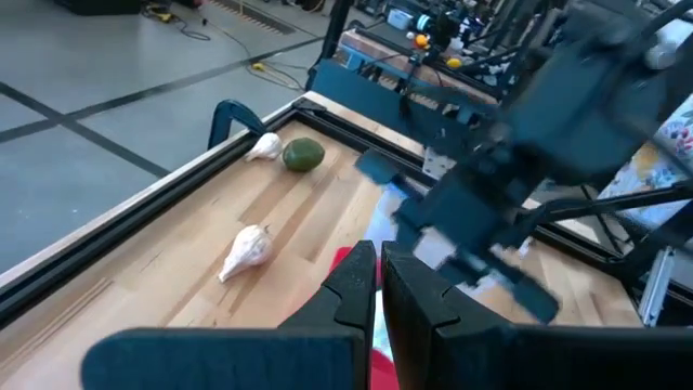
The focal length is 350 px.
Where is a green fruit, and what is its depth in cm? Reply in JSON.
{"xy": [304, 152], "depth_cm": 56.2}
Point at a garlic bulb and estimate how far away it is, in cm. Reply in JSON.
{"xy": [251, 248], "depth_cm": 37.9}
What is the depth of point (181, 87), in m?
2.48
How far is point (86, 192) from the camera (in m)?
1.48
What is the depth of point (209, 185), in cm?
47.6
